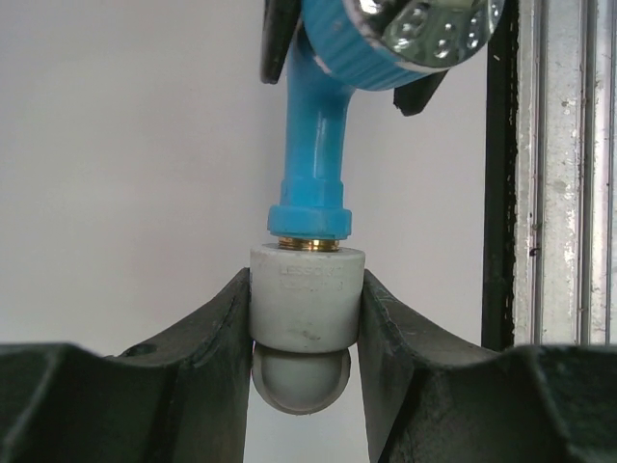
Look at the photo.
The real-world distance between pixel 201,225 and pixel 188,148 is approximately 8.5 centimeters.
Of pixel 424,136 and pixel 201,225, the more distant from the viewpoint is pixel 201,225.
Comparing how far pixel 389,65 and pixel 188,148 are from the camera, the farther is pixel 188,148.
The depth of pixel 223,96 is 38.8 centimeters.
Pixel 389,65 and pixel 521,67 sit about 26.9 centimeters from each other.
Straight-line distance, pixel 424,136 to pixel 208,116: 22.2 centimeters.
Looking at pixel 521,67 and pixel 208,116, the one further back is pixel 208,116.
